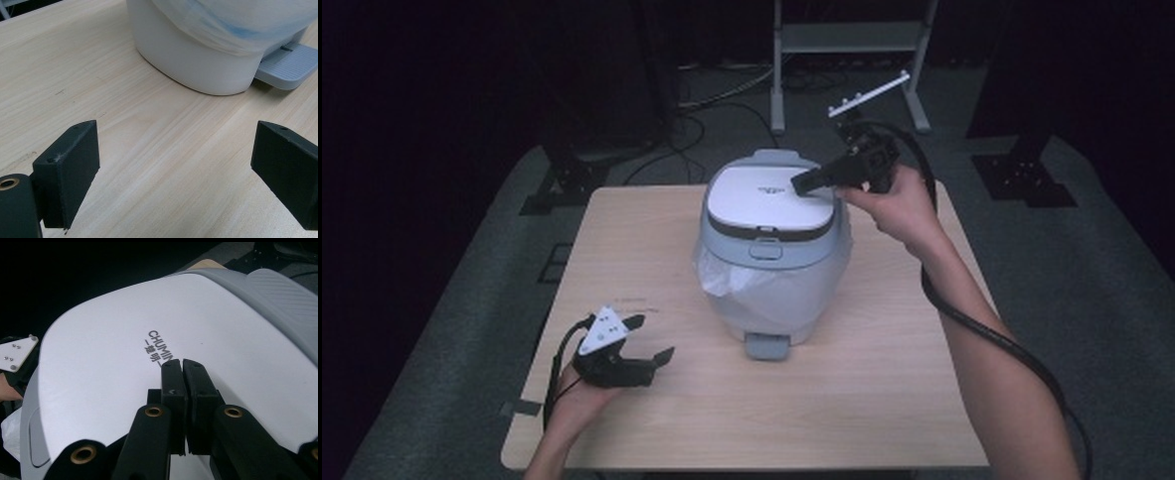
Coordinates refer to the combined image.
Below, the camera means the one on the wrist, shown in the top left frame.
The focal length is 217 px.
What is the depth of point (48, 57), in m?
0.29
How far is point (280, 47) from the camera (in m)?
0.22
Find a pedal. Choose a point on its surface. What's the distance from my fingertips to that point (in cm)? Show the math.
Where the fingertips would meet: pixel (175, 133), depth: about 11.4 cm
Pedal: pixel (288, 64), depth: about 20.3 cm
Forward = object depth - fingertip depth = 20.3 - 11.4 = 8.9 cm
Right of the fingertips: about 11.5 cm
Down from the fingertips: about -5.9 cm
Distance = sqrt(forward^2 + right^2 + down^2) = sqrt(8.9^2 + 11.5^2 + (-5.9)^2) = 15.7 cm
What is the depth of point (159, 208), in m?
0.15
